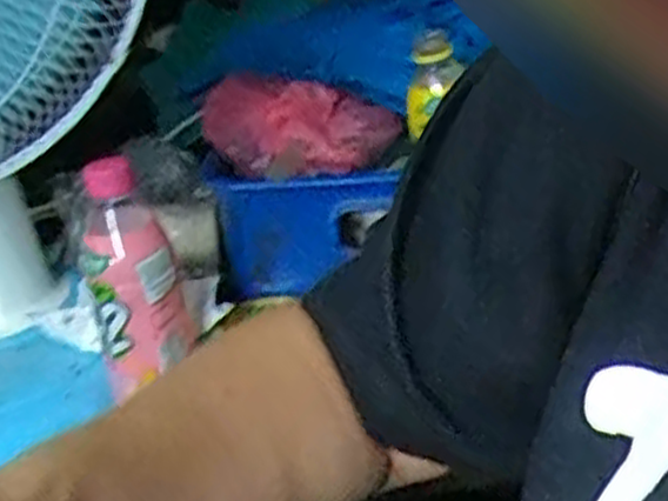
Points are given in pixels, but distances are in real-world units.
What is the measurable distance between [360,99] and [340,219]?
12.6 centimetres

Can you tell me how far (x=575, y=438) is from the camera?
234mm

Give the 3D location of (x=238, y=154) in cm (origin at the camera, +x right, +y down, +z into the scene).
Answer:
(-7.6, -7.7, 73.0)

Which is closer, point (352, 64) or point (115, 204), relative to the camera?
point (115, 204)

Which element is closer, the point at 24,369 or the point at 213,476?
the point at 213,476

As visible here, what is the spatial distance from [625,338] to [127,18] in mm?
388

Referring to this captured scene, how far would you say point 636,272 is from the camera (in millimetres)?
217

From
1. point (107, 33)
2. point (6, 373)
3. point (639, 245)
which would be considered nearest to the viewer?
point (639, 245)

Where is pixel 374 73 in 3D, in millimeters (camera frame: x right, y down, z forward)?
(36, -155, 798)

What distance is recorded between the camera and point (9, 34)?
1.787 feet

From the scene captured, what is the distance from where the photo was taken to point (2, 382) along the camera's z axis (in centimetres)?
65.7

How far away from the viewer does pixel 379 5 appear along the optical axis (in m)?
0.85

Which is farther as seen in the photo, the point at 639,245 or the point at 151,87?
the point at 151,87

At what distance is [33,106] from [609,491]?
0.45 meters

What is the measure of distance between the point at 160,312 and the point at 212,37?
55.5cm

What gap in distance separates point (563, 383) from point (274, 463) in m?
0.12

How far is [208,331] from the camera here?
659 mm

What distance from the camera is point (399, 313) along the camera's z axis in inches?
12.80

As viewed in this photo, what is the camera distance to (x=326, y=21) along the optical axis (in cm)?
94.4

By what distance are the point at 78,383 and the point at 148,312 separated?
0.337ft

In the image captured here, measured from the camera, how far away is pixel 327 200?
0.70 meters

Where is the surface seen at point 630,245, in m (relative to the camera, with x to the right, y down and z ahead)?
(0.071, -0.001, 0.217)

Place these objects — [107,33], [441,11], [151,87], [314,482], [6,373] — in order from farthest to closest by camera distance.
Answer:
[151,87] > [441,11] > [6,373] > [107,33] > [314,482]
